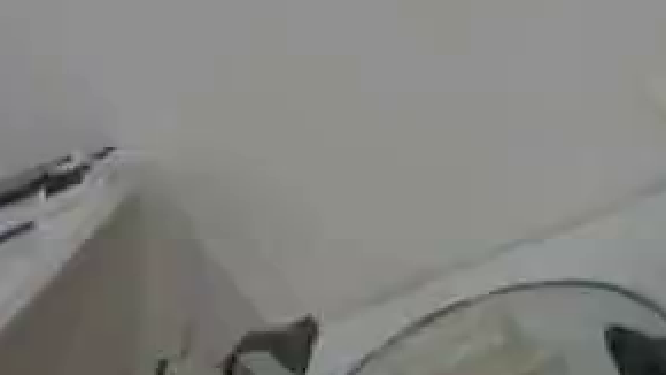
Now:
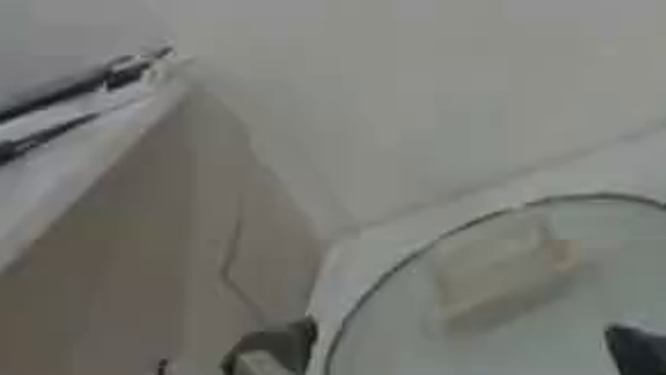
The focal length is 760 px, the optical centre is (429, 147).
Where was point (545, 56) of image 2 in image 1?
[499, 141]
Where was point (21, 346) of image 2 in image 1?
out of view
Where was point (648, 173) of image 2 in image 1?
[610, 257]
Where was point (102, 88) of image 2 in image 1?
[39, 193]
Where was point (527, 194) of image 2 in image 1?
[488, 282]
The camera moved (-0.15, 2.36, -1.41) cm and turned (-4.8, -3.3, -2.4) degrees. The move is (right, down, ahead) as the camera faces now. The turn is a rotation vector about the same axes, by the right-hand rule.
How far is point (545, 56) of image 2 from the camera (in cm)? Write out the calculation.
Match in image 1: (499, 141)
Lens distortion: small
Without the rotation = (499, 141) rotated by (4.8, 3.3, 2.4) degrees = (545, 81)
Parallax in y = 81 − 56 = 25 px
Pixels from centre = 81 − 147 = -66 px
Depth = (focal length × move down − pixels from centre × move ahead) / parallax = (760 × 2.36 − (-66) × (-1.41)) / 25 = (1793.6 − 93.06) / 25 = 1700.54 / 25 = 68.0 cm
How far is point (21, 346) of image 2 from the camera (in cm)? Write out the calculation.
Match in image 1: out of view, so can't triangulate
Estimated depth ≈ 84.2 cm
